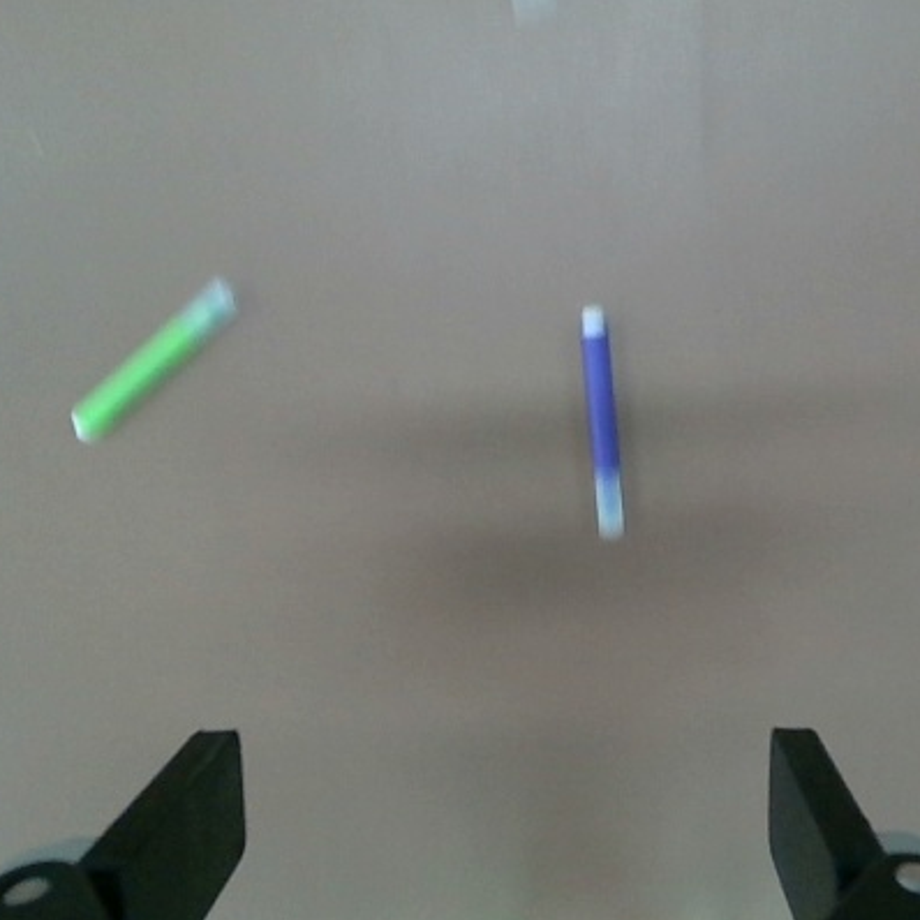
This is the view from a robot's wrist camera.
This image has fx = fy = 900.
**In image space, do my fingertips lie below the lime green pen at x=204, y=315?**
Yes.

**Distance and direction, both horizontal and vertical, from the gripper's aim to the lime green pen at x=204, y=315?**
To point right at the lime green pen at x=204, y=315, I need to shift 8.2 inches to the left and 3.4 inches up.

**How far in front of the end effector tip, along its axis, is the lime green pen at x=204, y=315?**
The along-axis distance from the fingertips to the lime green pen at x=204, y=315 works out to 15.1 inches.

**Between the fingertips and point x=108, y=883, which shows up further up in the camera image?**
In the camera image, the fingertips appear further up.

